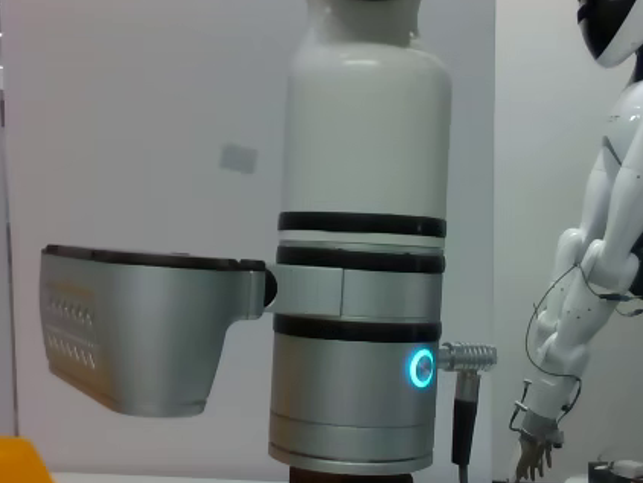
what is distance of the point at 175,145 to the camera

From where the picture was taken, the point at 175,145 is about 2.5ft away.

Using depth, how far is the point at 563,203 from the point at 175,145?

The direct distance between the point at 563,203 and the point at 175,145 works out to 6.0ft.

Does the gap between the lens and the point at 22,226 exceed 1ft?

yes

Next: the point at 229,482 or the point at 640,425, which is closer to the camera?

In the comparison between the point at 229,482 and the point at 640,425, the closer to the camera is the point at 229,482.

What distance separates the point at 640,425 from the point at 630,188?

A straight line from the point at 640,425 to the point at 630,188 would be 3.0ft long.

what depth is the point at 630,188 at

The distance between the camera and the point at 630,188 comes out to 5.8ft.

